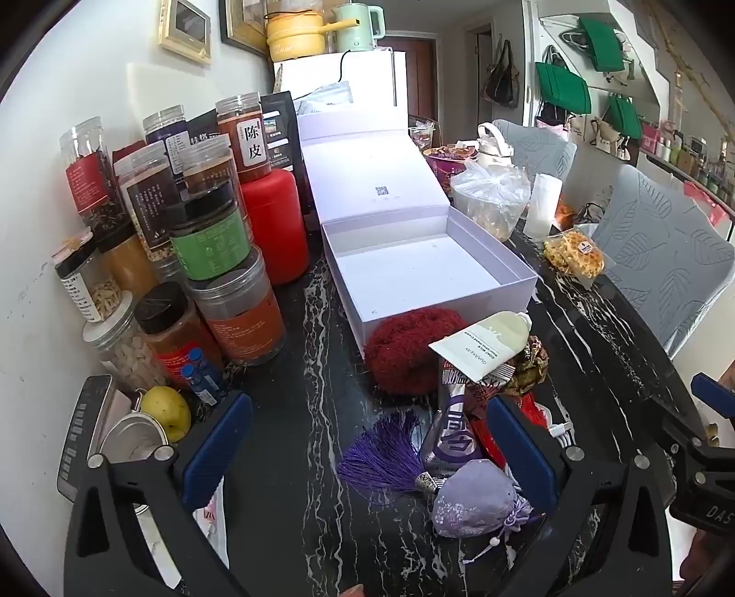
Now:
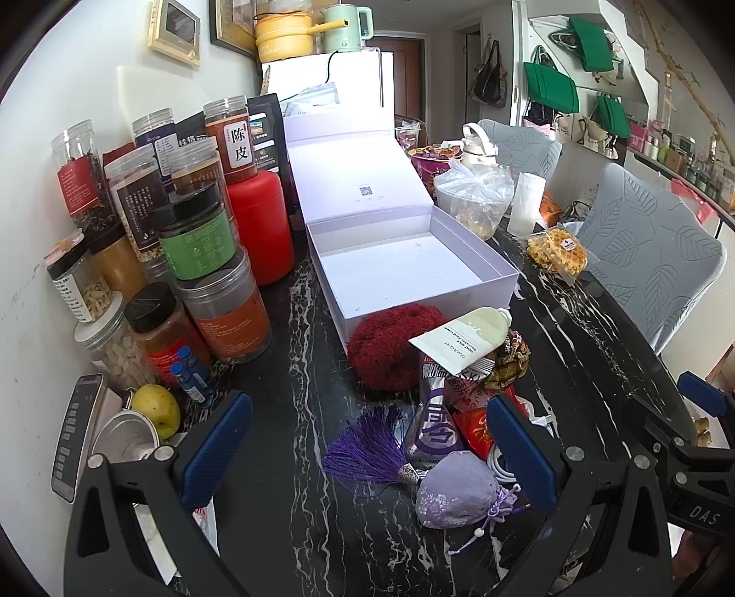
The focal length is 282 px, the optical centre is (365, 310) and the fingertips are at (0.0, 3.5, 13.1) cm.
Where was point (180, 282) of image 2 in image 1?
[192, 282]
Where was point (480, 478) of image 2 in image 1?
[498, 487]
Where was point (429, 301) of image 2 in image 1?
[448, 304]
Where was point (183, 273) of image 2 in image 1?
[195, 273]
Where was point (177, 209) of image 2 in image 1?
[188, 208]
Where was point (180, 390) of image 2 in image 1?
[191, 392]
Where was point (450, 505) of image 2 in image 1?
[468, 515]
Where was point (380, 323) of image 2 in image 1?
[398, 327]
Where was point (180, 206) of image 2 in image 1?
[192, 205]
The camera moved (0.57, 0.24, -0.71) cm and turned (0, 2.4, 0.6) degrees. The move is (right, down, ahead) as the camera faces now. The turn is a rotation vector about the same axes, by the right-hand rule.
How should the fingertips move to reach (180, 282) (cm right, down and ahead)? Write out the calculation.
Same point in image 1: (192, 282)
Lens distortion: too large to triangulate
Estimated depth ≈ 22.5 cm
Right of the camera ≈ -17.6 cm
Down from the camera ≈ -2.7 cm
Offset = (right, down, depth) - fingertips = (-17.6, -2.7, 22.5) - (0.0, 3.5, 13.1) = (-17.6, -6.2, 9.4) cm
Is that point where the fingertips would close? no
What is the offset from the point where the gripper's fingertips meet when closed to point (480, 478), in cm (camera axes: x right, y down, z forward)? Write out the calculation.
Same point in image 1: (498, 487)
Lens distortion: too large to triangulate
Estimated depth ≈ 16.1 cm
Right of the camera ≈ 8.1 cm
Down from the camera ≈ 11.8 cm
Offset = (right, down, depth) - fingertips = (8.1, 11.8, 16.1) - (0.0, 3.5, 13.1) = (8.1, 8.3, 3.0) cm
Is that point where the fingertips would close? no
